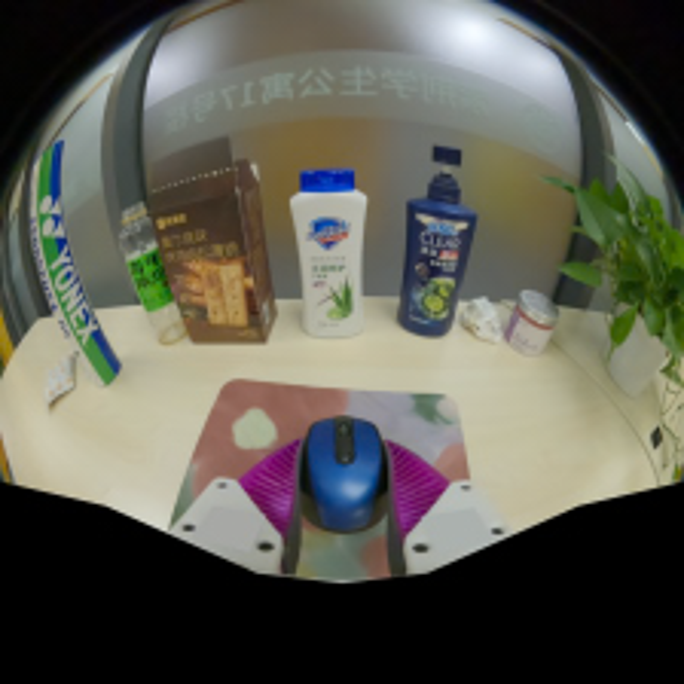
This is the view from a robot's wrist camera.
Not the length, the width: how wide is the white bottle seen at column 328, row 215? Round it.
About 7 centimetres.
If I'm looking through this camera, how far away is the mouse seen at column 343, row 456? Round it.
About 12 centimetres.
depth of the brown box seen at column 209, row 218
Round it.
About 23 centimetres.
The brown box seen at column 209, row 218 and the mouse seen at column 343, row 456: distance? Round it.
About 25 centimetres.
